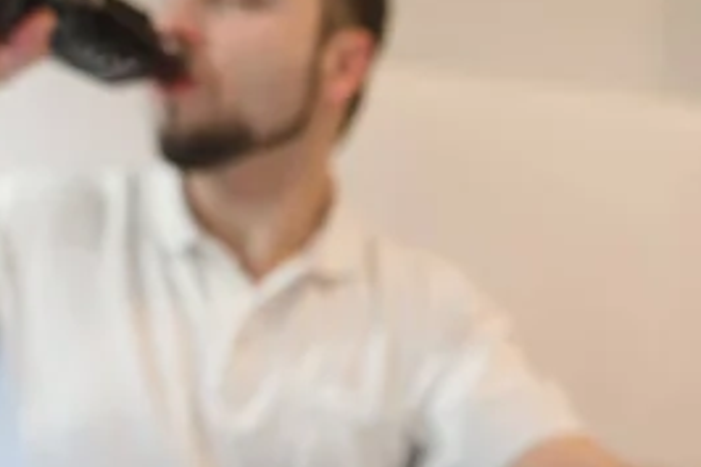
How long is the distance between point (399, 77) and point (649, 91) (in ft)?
1.61

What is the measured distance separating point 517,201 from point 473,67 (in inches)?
14.5

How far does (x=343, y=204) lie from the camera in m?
1.26

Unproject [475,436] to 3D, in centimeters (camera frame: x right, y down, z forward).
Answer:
(10, 16, 105)

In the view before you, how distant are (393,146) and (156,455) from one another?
43 cm

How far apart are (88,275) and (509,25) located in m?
0.76

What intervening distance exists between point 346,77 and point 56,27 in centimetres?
32

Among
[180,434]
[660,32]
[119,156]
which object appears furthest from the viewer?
[660,32]

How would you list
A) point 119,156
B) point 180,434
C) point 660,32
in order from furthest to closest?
1. point 660,32
2. point 119,156
3. point 180,434

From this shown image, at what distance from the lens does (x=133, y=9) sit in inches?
42.1

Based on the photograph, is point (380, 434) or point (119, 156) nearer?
point (380, 434)

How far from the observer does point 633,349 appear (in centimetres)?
131

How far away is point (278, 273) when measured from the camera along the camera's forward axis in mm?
1113

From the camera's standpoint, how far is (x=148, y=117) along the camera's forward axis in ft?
4.23

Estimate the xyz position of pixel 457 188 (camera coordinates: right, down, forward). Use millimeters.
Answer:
(102, -43, 1318)

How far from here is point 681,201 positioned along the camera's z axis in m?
1.35

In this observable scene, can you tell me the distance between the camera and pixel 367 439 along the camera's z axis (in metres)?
1.07

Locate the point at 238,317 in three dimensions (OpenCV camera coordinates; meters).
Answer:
(-0.09, 0.07, 1.09)

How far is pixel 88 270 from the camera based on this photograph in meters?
1.10

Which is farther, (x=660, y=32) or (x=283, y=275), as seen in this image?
(x=660, y=32)

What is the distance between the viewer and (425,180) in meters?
1.32

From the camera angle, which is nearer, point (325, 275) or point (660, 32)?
point (325, 275)

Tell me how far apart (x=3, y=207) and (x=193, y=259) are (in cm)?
17
